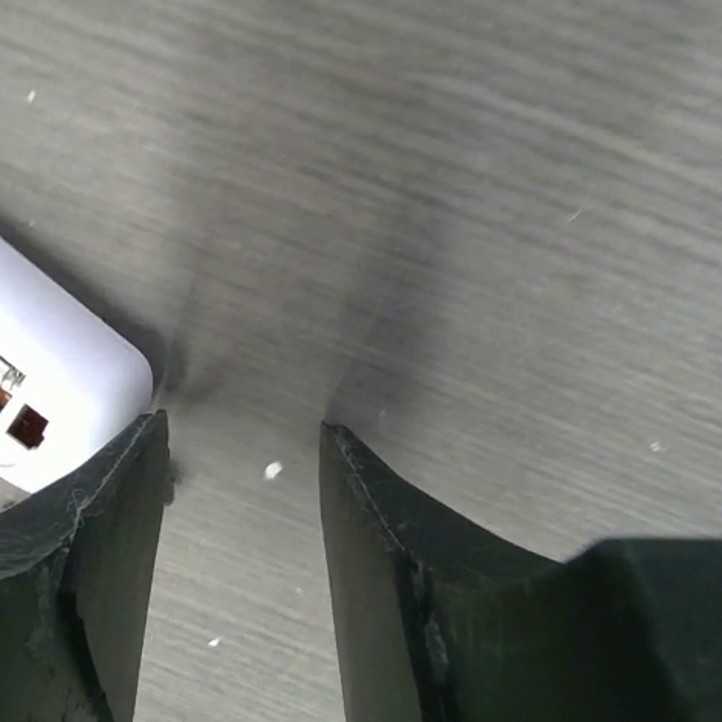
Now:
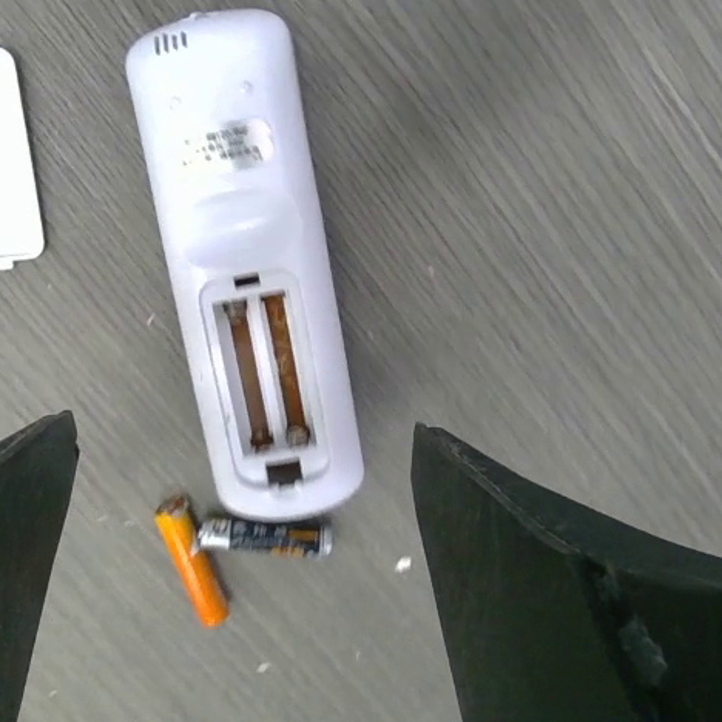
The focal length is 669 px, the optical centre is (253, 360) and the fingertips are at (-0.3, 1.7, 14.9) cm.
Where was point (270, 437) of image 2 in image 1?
[6, 393]
